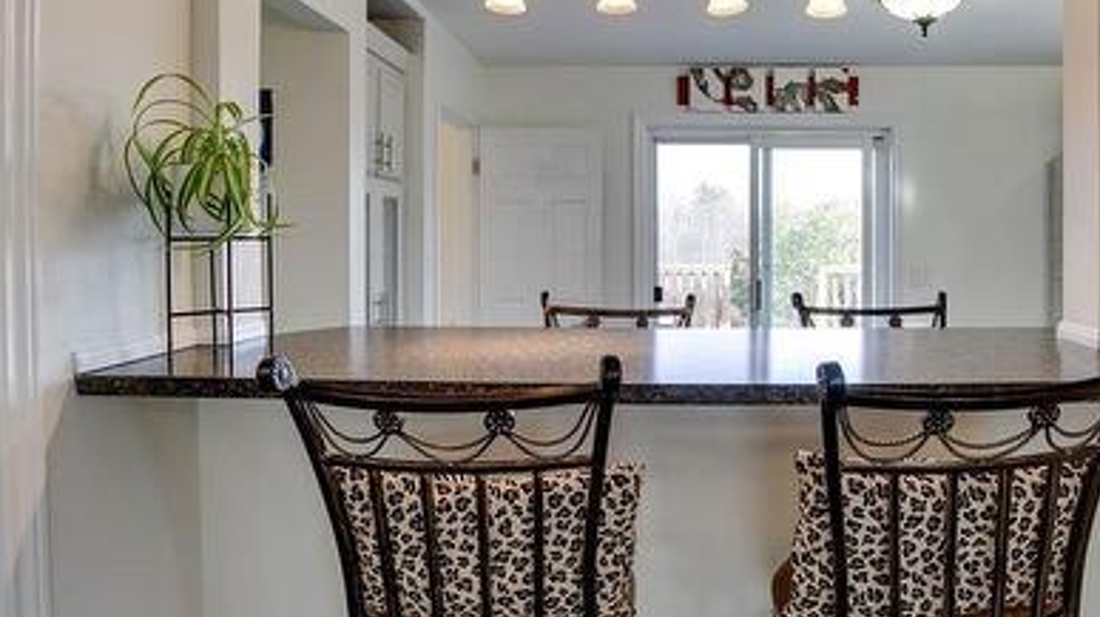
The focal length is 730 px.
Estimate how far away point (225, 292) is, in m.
1.579
